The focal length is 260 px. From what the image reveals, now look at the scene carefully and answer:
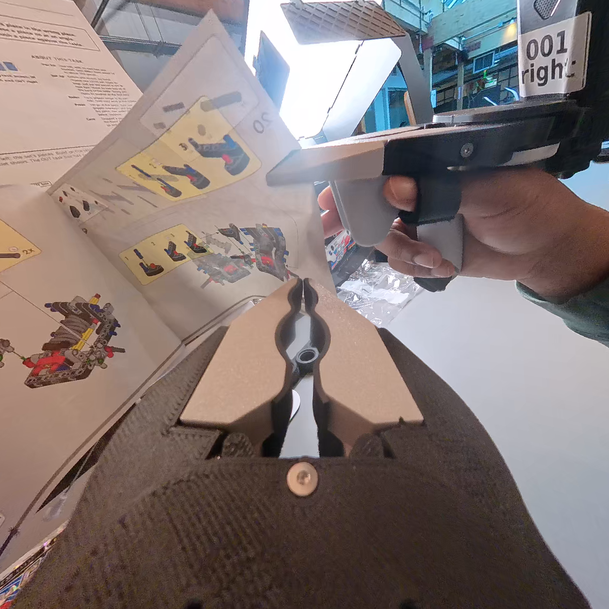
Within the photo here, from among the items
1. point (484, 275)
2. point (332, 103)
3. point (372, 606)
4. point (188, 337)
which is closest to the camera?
point (372, 606)

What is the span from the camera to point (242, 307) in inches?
13.17

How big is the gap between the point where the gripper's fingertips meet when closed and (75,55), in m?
0.425

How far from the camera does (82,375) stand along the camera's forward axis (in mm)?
203

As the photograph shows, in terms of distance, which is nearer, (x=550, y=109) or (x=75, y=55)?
(x=550, y=109)

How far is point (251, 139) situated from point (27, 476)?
253 mm

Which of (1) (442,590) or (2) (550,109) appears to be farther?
(2) (550,109)

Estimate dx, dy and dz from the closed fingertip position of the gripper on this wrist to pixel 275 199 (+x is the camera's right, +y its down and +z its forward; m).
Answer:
(-0.018, -0.048, 0.001)

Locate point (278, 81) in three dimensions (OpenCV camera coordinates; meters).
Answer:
(-0.035, -0.303, 0.348)

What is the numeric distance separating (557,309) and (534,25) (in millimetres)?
173

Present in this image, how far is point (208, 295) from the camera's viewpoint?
0.316m

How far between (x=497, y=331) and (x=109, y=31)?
204.87 inches

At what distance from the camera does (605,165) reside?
83.7 cm

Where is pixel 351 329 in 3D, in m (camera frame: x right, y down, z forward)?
(0.018, 0.009, 0.096)

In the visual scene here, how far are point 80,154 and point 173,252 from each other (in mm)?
150

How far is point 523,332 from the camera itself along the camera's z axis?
39.7cm

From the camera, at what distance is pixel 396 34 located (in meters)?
0.352

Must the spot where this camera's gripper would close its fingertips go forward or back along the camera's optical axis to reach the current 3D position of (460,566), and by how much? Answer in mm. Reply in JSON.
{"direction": "back", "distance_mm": 113}

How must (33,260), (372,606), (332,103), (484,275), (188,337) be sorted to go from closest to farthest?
(372,606), (484,275), (33,260), (188,337), (332,103)

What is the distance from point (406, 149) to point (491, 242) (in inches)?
3.45

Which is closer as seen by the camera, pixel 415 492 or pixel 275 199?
pixel 415 492

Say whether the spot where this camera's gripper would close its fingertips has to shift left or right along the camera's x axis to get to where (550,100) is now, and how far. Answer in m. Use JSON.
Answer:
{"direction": "right", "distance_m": 0.127}

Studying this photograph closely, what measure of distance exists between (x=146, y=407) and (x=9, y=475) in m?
0.192

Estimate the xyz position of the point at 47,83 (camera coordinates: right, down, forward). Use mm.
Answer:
(-279, -239, 277)

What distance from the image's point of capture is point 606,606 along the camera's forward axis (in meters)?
0.174

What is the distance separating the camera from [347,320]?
10.0cm

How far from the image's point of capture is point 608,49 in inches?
4.56
